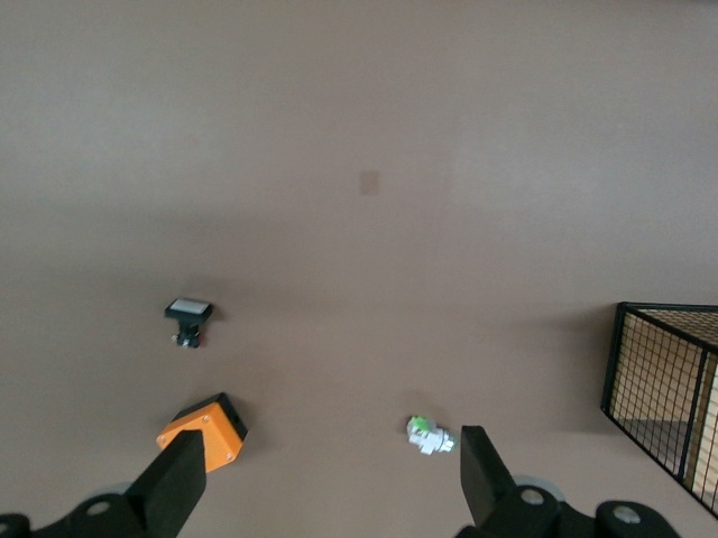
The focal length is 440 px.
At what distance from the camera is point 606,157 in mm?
526

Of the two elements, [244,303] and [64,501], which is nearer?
[244,303]

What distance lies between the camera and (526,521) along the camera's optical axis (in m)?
0.095

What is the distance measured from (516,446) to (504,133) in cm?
42.5

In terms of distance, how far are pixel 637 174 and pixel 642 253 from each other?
0.331ft

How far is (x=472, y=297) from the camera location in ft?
1.858

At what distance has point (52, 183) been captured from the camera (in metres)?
0.543

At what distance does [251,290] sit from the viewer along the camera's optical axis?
569 mm

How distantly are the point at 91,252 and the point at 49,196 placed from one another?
84mm

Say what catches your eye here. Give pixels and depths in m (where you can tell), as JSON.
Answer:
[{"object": "orange box", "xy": [206, 428]}, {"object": "green cap", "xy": [431, 436], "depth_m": 0.565}]

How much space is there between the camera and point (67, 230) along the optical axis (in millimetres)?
556

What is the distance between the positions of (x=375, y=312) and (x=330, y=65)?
1.007 ft

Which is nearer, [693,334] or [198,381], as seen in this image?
[693,334]

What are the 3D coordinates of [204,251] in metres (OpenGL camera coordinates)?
(-0.203, 0.029, -0.559)

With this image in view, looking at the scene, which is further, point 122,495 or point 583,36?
point 583,36

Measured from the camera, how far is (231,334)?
1.910 ft

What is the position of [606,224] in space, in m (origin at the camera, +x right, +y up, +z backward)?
(0.307, 0.062, -0.544)

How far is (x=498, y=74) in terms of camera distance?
1.667 ft
